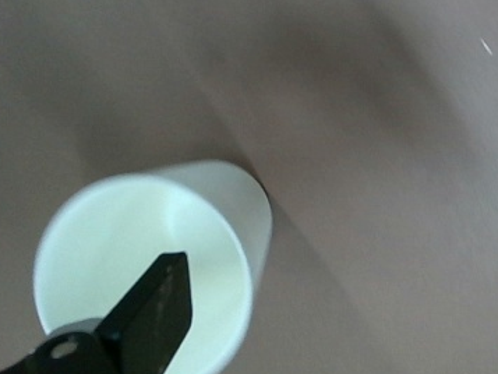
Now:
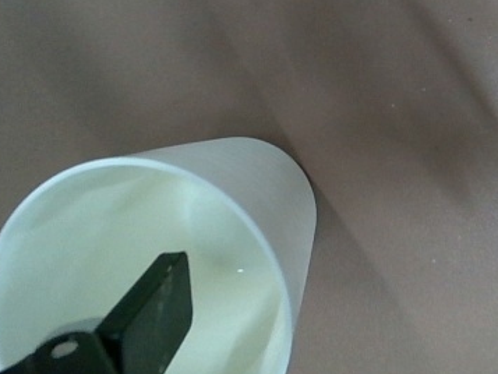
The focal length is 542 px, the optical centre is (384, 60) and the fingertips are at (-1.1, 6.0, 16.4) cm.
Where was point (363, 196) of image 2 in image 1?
[313, 199]
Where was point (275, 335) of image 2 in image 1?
[234, 316]
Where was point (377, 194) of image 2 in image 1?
[326, 197]
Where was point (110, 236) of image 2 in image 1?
[111, 244]
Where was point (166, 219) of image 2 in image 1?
[153, 227]
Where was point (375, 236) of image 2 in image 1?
[324, 234]
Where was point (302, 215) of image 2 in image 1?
[261, 221]
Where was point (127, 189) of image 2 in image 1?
[124, 202]
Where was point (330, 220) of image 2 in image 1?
[283, 223]
